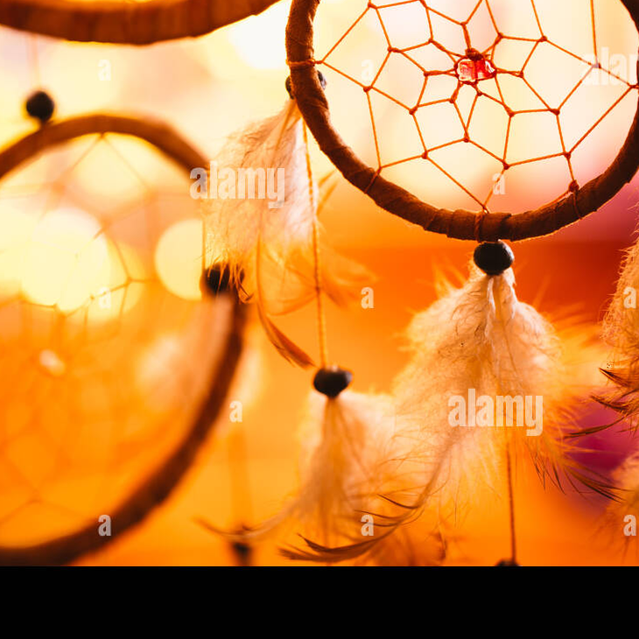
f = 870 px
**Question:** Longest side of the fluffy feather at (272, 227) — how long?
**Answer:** It comes to about 41 mm.

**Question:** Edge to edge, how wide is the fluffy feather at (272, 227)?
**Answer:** I'd say 19 mm.

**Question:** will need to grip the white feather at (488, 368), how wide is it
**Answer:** It measures about 26 mm.

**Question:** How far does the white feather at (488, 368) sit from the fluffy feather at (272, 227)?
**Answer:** I get 41 mm.

